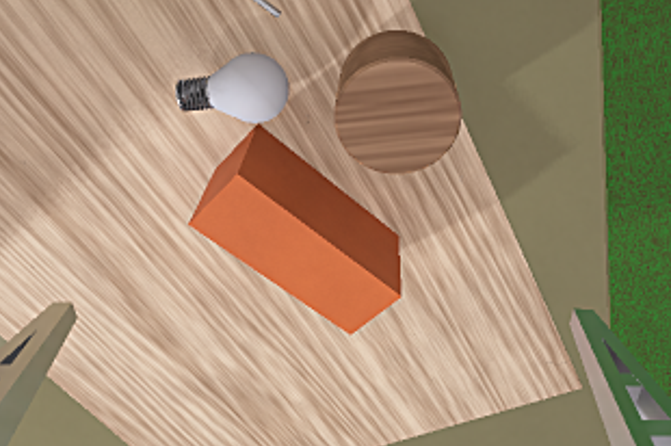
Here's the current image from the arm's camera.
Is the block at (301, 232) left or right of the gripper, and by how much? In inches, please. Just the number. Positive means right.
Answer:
-0.8
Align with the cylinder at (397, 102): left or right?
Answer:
right
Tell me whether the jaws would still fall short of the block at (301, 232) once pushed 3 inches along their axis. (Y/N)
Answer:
Y
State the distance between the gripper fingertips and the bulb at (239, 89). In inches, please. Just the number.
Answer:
5.3
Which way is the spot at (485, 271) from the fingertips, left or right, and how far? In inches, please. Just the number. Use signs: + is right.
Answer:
2.8
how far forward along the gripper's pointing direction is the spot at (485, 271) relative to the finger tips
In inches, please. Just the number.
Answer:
6.0
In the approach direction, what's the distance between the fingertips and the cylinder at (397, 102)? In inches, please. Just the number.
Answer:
4.6
